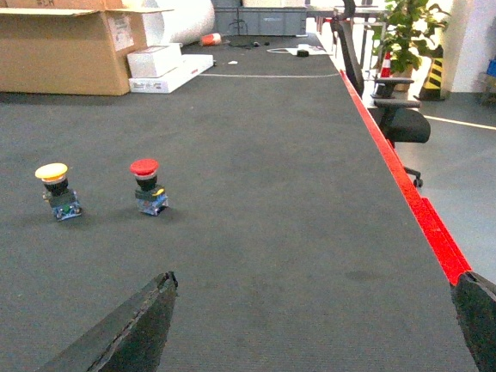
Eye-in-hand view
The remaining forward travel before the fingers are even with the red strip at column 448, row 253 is 29.2 cm.
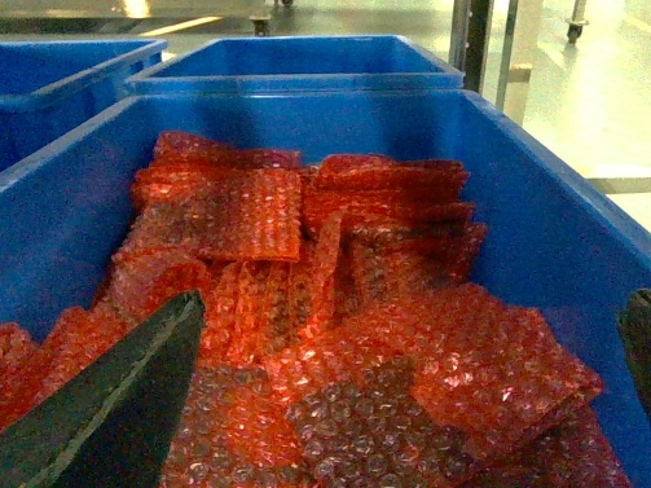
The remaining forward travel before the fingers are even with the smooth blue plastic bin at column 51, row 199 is 21.1 cm.
